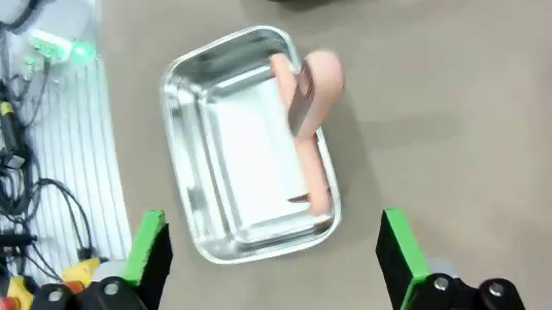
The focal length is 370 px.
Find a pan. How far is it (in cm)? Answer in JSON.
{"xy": [199, 170], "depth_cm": 34.4}
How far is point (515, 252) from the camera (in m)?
0.264
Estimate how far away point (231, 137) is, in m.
0.362
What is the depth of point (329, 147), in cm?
33.1
